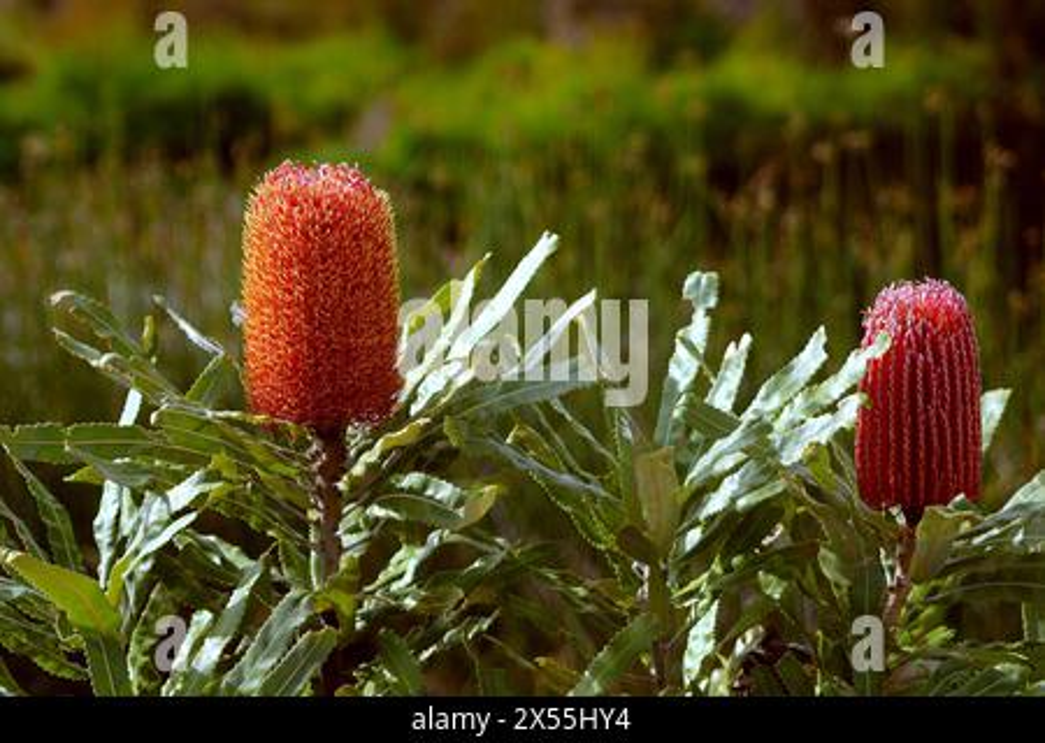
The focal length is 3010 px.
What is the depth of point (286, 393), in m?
1.368
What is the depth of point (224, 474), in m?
1.350
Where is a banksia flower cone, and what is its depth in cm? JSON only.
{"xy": [321, 298], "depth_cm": 134.6}
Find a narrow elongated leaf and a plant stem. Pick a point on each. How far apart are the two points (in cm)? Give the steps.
Narrow elongated leaf: pixel (686, 354), depth ≈ 145.2 cm
Plant stem: pixel (328, 502), depth ≈ 140.7 cm
Gap across the image ≈ 18.4 cm
Depth gap = 145.2 - 140.7 = 4.5 cm
Straight-line distance = sqrt(gap across the image^2 + depth gap^2) = sqrt(18.4^2 + 4.5^2) = 18.9 cm
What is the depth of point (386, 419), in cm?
139.6
